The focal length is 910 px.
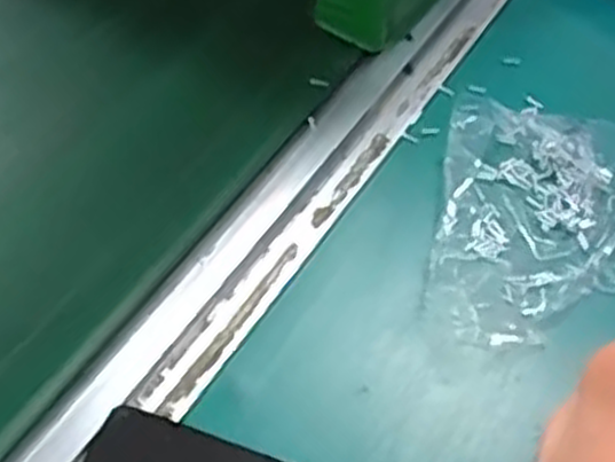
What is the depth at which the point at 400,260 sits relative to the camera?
0.413 metres

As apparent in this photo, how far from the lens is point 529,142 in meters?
0.460

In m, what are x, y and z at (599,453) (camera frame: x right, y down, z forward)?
(0.046, 0.035, 0.145)

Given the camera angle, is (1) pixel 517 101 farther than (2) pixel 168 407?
Yes

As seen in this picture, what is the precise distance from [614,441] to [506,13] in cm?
43.0

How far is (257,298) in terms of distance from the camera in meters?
0.399

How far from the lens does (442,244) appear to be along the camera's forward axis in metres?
0.419

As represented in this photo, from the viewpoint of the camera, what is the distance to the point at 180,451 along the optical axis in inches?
13.68

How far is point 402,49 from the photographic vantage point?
507mm

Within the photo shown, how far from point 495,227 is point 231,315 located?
13.2cm

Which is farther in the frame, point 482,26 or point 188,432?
point 482,26

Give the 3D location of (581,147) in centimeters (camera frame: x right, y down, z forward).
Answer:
(13.4, -4.1, 44.4)

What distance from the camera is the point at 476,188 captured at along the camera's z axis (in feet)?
1.456

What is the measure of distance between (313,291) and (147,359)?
0.259 feet

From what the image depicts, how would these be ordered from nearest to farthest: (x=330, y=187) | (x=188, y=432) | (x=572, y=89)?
(x=188, y=432)
(x=330, y=187)
(x=572, y=89)

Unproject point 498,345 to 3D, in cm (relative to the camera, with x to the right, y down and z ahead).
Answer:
(8.2, 4.9, 39.0)

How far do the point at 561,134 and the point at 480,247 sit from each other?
0.077 metres

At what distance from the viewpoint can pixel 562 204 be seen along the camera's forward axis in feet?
1.441

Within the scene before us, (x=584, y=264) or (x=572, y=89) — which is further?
(x=572, y=89)

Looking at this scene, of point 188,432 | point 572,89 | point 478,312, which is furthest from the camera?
point 572,89

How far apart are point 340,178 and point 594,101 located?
0.488 feet

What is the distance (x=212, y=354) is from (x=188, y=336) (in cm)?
2.9

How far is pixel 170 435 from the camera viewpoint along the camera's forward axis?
35.1 cm
